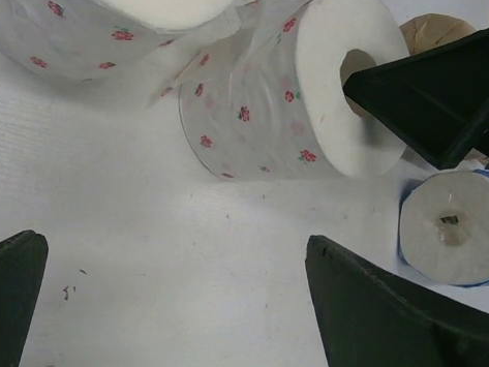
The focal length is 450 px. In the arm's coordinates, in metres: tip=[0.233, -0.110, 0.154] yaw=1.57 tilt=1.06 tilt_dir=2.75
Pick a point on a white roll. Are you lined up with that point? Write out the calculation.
White roll: pixel (80, 2)
Where the gripper would land, going straight down: (46, 228)
Gap right in the image ≈ -0.020 m (as if seen from straight overhead; perspective puts the point's pixel right of the landing spot)
Gap up in the image ≈ 0.093 m
Image right, in the arm's axes = (cos(yaw), sin(yaw)) = (cos(1.57), sin(1.57)) = (0.001, 1.000)
Image up, in the arm's axes = (-sin(yaw), cos(yaw)) = (-1.000, 0.001)
Move = gap right × image right + gap up × image up = -0.020 × (0.001, 1.000) + 0.093 × (-1.000, 0.001) = (-0.093, -0.020) m
New position = tip + move = (0.233, -0.110) + (-0.093, -0.020) = (0.140, -0.130) m
Distance to move = √((-0.093)² + (-0.020)²) = 0.095 m
Lined up (within 0.02 m)? 0.095 ≥ 0.02, so no
